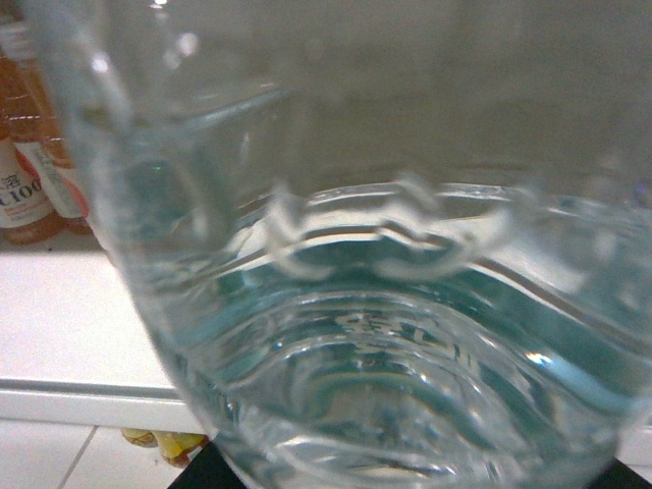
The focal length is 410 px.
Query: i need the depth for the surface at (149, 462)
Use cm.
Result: The camera is 54.8 cm from the surface at (149, 462).
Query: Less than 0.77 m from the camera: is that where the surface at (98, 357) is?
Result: Yep.
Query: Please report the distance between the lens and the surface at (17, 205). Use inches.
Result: It's 15.7 in away.
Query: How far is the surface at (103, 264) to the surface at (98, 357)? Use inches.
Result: About 4.8 in, straight-line.
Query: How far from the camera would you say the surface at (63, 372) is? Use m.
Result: Estimated at 0.304 m.
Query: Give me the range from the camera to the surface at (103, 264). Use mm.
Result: I'd estimate 401 mm.
